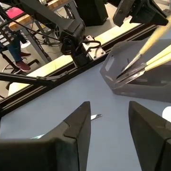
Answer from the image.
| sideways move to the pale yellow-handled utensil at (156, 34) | Right: 12.6cm |
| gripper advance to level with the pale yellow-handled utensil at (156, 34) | 25.8cm |
